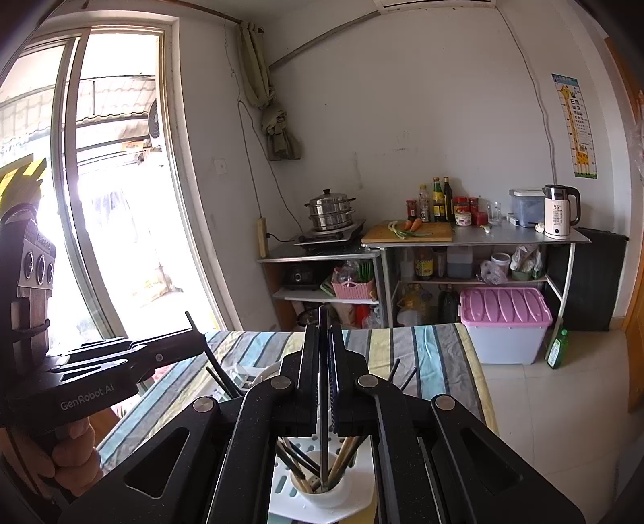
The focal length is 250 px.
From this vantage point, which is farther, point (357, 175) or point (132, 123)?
point (132, 123)

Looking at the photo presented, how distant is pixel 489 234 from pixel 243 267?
4.290ft

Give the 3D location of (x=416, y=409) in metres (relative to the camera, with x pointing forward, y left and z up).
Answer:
(0.067, -0.031, -0.045)

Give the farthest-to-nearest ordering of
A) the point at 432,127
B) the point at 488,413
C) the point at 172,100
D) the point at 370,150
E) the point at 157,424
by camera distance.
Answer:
the point at 370,150 → the point at 432,127 → the point at 172,100 → the point at 157,424 → the point at 488,413

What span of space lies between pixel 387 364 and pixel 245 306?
109.1 cm

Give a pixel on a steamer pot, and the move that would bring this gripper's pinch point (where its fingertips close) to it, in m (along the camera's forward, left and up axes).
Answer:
[331, 208], offset (1.192, -0.057, 0.375)

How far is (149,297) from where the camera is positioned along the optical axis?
10.065 feet

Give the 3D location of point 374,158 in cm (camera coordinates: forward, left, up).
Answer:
(139.9, -33.3, 69.4)

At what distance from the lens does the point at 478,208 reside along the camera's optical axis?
1.197 meters

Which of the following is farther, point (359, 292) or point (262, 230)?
point (262, 230)

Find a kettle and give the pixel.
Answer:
[559, 209]

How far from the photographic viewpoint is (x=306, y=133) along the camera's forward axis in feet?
4.915

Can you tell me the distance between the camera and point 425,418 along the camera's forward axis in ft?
0.204

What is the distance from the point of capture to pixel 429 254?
1350mm

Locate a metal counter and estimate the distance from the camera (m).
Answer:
(503, 236), 0.920 m

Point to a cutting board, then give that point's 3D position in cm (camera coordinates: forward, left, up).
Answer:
[379, 234], at (121.1, -29.6, 17.9)

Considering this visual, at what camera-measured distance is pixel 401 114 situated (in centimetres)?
121.4

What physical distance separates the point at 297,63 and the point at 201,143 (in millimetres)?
943

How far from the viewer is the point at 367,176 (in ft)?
4.800

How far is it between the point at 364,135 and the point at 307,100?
47.6 centimetres

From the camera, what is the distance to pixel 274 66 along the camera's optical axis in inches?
52.93
